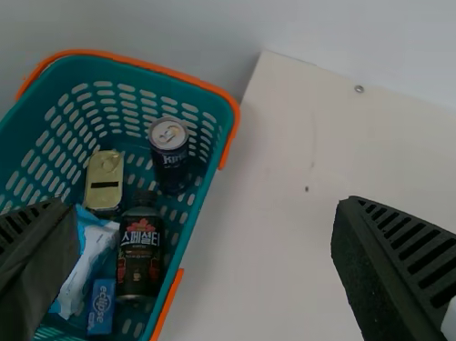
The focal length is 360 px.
Prompt: Suppose two copies of the bottle at x=141, y=250 slid sideways at the same speed in opposite directions. Which way, right or left, is the one that exits the photo first going?
Response: left

Prompt: If y counts upward from the bottom of the image, does min(y of the can at x=167, y=132, y of the bottle at x=141, y=250) equal the y of the can at x=167, y=132?
Response: no

